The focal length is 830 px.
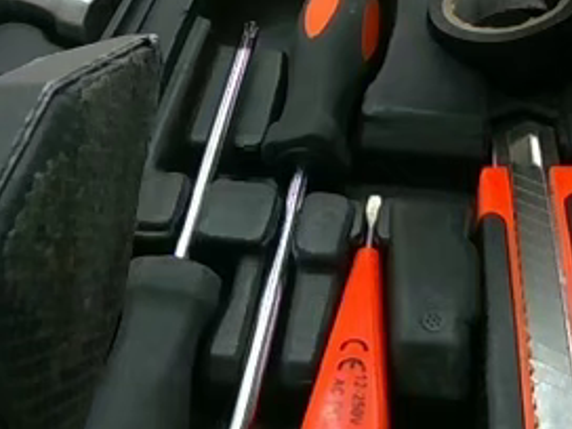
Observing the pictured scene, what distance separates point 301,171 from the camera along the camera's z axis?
8.60 inches

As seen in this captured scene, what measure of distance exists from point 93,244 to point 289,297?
0.378 ft

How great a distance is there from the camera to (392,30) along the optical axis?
0.860 feet

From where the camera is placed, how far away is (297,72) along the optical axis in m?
0.24

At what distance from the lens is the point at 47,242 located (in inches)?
2.77

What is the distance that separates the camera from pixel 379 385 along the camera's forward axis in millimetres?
174

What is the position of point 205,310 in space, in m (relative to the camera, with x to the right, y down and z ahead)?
(-0.017, 0.020, 0.187)

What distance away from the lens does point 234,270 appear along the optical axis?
19.9 cm

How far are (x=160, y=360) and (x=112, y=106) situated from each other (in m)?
0.10

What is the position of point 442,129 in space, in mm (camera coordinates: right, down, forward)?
(43, -24, 226)

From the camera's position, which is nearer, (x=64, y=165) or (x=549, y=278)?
(x=64, y=165)

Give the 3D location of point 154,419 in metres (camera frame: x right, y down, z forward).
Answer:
(-0.024, 0.038, 0.166)

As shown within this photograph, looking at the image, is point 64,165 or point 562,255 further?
point 562,255

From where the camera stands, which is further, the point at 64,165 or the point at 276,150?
the point at 276,150

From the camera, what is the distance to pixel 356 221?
0.670 feet

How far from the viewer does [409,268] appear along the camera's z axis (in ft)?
0.64

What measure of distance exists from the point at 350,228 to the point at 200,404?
53 mm

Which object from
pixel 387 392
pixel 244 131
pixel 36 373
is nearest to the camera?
pixel 36 373

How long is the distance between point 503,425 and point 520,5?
15.1cm

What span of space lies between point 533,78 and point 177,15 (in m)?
0.11

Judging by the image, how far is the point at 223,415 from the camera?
0.18 metres

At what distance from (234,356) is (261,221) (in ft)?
0.12

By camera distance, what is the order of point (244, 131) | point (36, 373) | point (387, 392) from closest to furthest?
point (36, 373) < point (387, 392) < point (244, 131)
